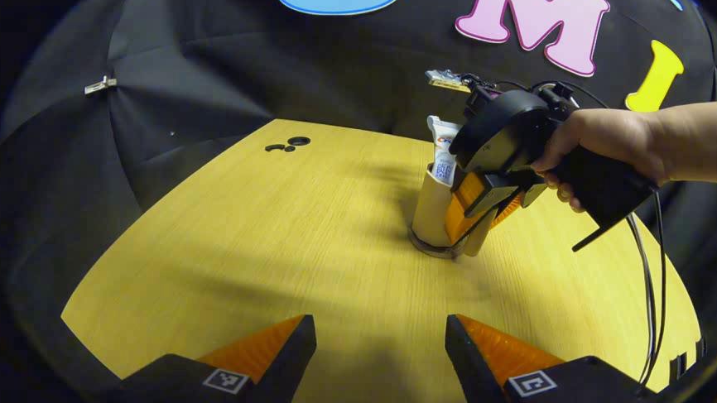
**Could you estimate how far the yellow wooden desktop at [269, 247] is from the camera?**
Around 32.5 centimeters.

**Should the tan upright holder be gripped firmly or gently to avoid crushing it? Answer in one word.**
Gently

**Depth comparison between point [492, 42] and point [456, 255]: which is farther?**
It's point [492, 42].

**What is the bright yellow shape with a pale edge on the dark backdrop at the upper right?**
It looks like a cut-out letter I.

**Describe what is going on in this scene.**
A person's hand is holding a black gripper with orange fingers around a tan cylindrical holder that has a white tube in it. The holder stands on a yellow wood-grain table, with black cloth and colourful cut-out letters behind it. Another pair of orange and black gripper fingers shows at the bottom of the view.

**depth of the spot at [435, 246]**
Depth: 33.3 centimeters.

